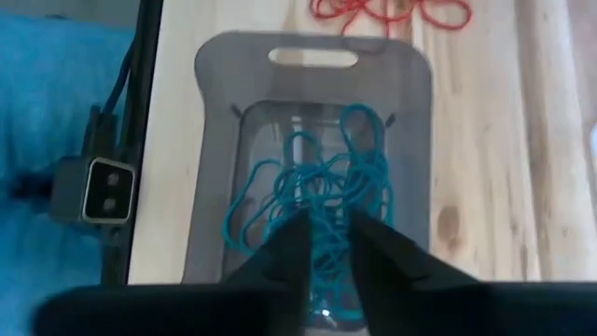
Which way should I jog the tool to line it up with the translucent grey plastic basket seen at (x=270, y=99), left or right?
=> left
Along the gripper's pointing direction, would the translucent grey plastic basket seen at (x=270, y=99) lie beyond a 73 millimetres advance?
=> yep
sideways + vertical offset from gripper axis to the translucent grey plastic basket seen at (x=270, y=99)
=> left: 38 millimetres, then up: 21 millimetres
